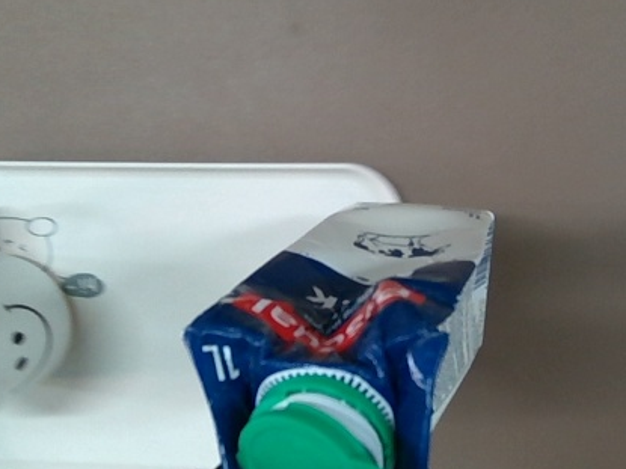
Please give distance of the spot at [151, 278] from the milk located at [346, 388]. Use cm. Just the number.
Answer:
28.9
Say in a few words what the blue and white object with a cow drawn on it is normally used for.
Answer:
holding and pouring milk
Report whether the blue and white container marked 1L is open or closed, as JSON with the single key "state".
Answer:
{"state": "closed"}
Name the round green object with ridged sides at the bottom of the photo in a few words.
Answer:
a plastic screw cap
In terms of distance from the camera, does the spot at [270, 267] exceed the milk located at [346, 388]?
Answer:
yes
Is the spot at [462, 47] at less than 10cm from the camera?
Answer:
no
